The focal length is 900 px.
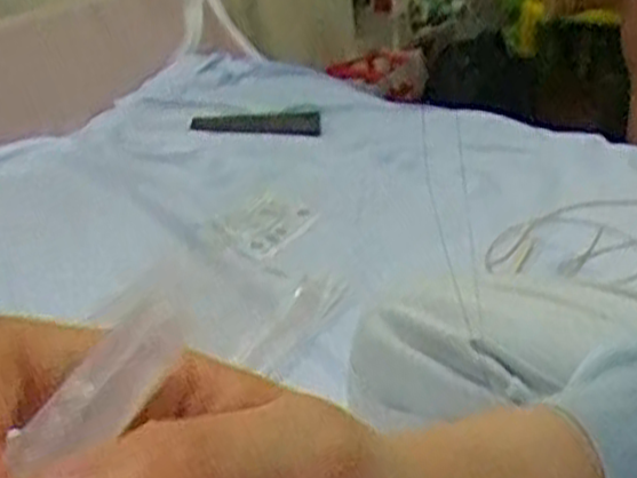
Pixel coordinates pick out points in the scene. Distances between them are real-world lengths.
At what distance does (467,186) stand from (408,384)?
1.619 feet

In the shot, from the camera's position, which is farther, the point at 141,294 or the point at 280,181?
the point at 280,181

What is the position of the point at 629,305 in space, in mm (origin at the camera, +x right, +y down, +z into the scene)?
(167, 36, 489)

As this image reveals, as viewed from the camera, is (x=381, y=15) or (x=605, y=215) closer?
(x=605, y=215)

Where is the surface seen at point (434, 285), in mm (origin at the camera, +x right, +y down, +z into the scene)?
(69, 28, 538)

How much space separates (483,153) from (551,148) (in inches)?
3.04

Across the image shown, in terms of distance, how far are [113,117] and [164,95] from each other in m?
0.091

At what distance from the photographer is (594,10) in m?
1.380

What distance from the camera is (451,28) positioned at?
213.1 centimetres

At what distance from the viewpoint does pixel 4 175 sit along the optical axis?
1.017 m

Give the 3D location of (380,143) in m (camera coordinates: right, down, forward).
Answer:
(0.071, -0.110, 1.041)

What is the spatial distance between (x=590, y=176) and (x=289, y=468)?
853mm

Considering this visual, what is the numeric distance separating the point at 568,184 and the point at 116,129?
0.543 m

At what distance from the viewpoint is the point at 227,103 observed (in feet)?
3.947

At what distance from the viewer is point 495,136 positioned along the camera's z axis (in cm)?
102.8

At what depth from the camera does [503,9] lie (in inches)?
75.73

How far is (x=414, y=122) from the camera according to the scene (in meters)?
1.081

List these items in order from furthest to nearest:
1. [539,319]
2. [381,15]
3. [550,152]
[381,15] → [550,152] → [539,319]

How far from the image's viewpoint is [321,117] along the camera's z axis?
44.23 inches

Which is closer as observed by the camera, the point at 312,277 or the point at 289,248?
the point at 312,277

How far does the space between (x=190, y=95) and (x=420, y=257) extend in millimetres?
529

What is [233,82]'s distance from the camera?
1.263m

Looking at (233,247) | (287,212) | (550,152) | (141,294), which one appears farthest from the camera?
(550,152)
